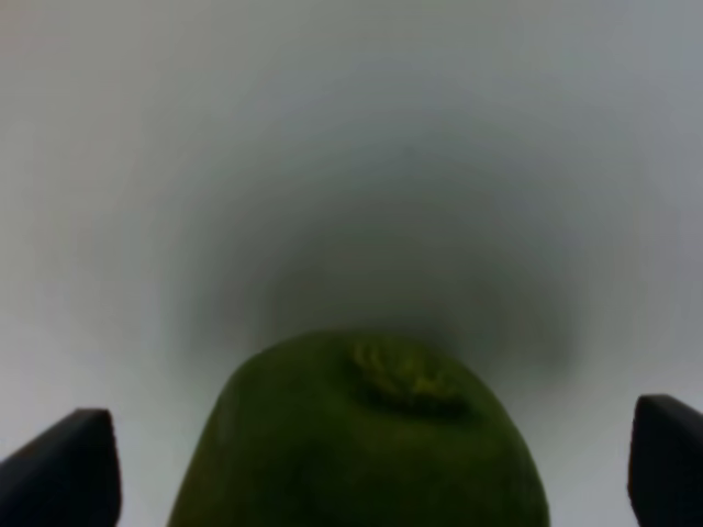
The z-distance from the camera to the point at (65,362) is 15.4 centimetres.
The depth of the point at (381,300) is 15.0 centimetres.
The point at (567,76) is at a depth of 13.4 centimetres.
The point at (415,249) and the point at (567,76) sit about 4.7 centimetres from each other.
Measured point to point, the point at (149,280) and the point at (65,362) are 2.9 centimetres apart.
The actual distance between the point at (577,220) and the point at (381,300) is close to 4.6 centimetres.
